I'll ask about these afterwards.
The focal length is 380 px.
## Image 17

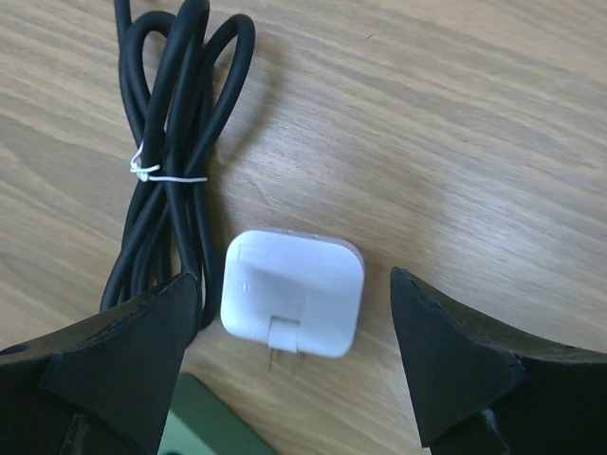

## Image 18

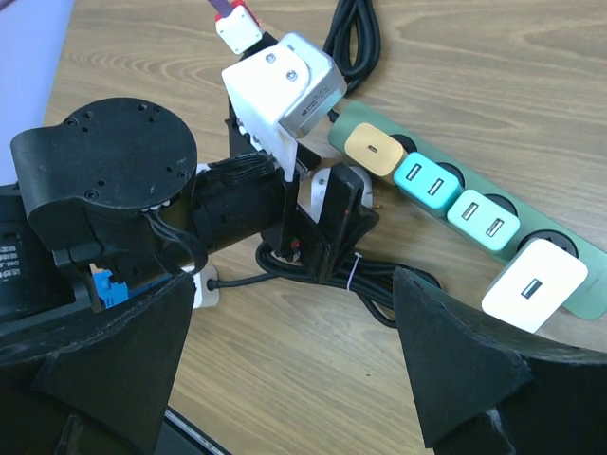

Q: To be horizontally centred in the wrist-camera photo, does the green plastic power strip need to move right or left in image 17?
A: right
